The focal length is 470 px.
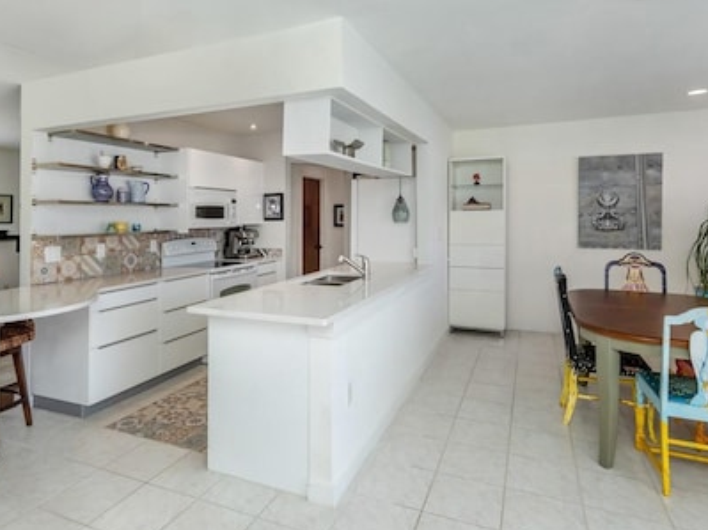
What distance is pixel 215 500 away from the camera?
7.21 feet

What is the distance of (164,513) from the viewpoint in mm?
2086

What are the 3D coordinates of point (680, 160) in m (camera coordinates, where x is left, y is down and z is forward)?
(-3.29, -1.08, 5.00)

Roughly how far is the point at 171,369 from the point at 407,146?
2912 millimetres

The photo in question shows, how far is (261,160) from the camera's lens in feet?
18.6

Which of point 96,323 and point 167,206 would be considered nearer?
point 96,323

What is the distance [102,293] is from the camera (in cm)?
305

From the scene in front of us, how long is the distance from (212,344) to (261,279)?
8.84ft

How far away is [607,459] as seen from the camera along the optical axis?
262 centimetres

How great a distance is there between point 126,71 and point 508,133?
4186 mm

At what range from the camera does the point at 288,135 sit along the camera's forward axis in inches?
110

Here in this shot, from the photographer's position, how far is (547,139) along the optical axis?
5395 millimetres

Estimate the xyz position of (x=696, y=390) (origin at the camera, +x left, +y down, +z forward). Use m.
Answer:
(-1.71, 0.63, 2.50)

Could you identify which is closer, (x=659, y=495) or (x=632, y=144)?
(x=659, y=495)

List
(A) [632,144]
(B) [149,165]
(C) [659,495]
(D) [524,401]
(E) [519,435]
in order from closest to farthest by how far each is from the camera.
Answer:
(C) [659,495]
(E) [519,435]
(D) [524,401]
(B) [149,165]
(A) [632,144]

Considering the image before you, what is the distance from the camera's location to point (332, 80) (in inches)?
96.7

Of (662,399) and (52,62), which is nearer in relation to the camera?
(662,399)

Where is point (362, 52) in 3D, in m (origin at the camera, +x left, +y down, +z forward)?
(-0.04, -1.26, 2.73)

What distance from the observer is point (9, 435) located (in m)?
2.77

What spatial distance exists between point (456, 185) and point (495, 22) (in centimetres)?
309

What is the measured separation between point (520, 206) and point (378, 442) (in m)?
3.69

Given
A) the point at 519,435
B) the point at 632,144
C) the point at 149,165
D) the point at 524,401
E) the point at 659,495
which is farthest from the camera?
the point at 632,144

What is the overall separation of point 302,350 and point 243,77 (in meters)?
1.62
